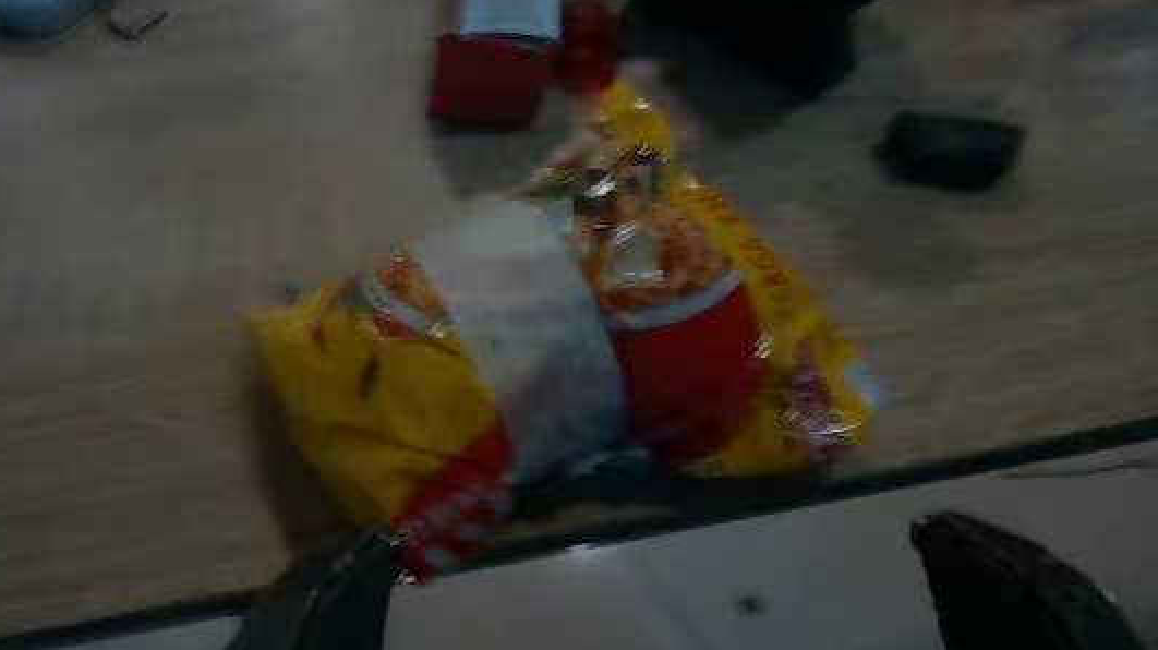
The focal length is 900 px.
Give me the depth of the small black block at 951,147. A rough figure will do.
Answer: Somewhere near 29cm.
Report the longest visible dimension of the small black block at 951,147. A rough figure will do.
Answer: Around 4cm, longest side.
